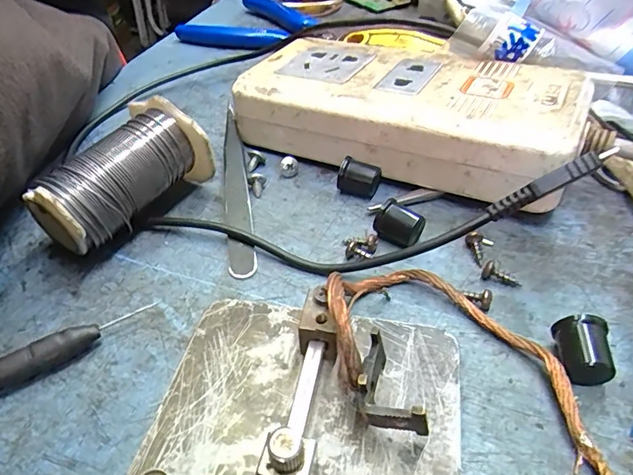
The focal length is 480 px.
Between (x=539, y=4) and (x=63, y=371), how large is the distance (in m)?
0.251

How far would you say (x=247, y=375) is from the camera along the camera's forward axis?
0.136 meters

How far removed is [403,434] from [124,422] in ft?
0.249

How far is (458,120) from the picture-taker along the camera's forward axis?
0.175m

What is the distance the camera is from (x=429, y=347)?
14.0 centimetres

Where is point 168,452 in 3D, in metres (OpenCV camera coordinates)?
(-0.038, 0.054, 0.121)

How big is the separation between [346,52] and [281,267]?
4.76 inches

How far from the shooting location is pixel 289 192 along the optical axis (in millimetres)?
209

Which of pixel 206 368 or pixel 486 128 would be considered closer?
pixel 206 368

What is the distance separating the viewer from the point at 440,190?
19.5 centimetres

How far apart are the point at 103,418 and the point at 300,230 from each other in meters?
0.094

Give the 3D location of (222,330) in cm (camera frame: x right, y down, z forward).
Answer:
(-2.9, 2.9, 14.8)

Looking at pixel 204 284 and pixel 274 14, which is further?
pixel 274 14

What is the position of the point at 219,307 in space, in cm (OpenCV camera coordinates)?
(-3.1, 2.3, 15.5)

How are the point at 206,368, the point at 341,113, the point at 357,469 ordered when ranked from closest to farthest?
the point at 357,469, the point at 206,368, the point at 341,113

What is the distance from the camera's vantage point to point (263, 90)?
0.212 m

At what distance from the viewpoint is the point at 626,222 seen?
182 mm

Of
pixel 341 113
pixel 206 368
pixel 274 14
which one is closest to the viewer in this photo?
pixel 206 368

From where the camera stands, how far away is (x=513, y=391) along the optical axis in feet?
0.442

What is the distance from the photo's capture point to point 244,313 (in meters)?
0.153

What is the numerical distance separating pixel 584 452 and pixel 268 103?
0.170 meters
